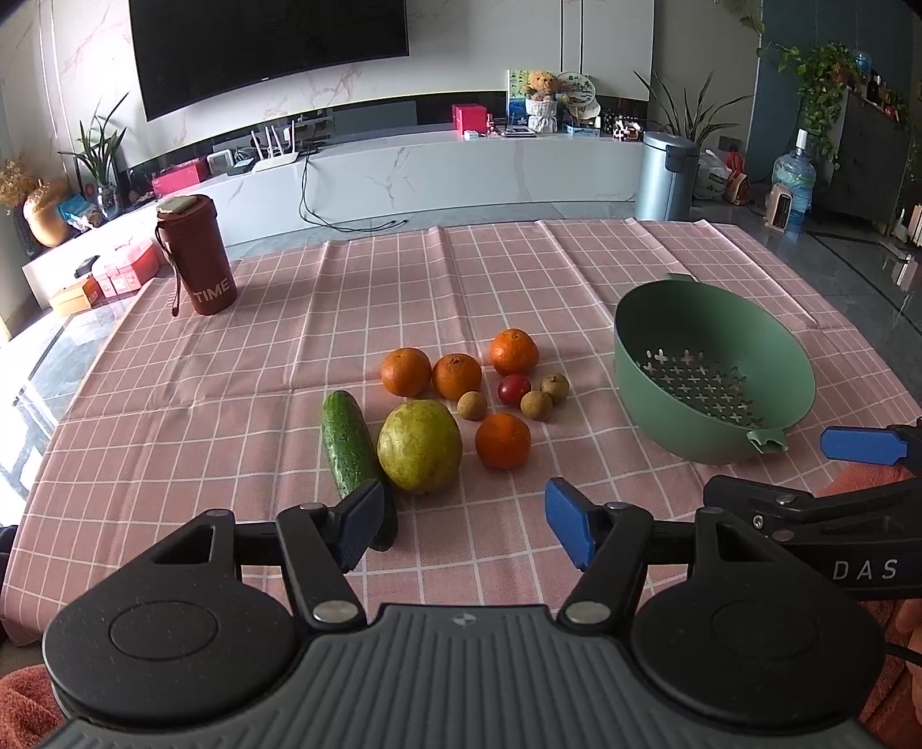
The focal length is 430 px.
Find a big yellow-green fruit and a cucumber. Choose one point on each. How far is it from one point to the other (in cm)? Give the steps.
Big yellow-green fruit: pixel (420, 435), depth ~ 28.6 cm
Cucumber: pixel (350, 453), depth ~ 30.2 cm
Offset across the image ~ 5.6 cm
Depth offset = 30.2 - 28.6 = 1.6 cm
Straight-line distance = sqrt(offset across the image**2 + depth offset**2) = sqrt(5.6**2 + 1.6**2) = 5.8 cm
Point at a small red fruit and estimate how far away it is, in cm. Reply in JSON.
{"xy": [513, 386], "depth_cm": 36.7}
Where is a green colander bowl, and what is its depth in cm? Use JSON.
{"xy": [715, 381], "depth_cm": 38.9}
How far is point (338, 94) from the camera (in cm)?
149.1
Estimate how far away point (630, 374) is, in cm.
30.4
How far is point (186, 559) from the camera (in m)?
0.07
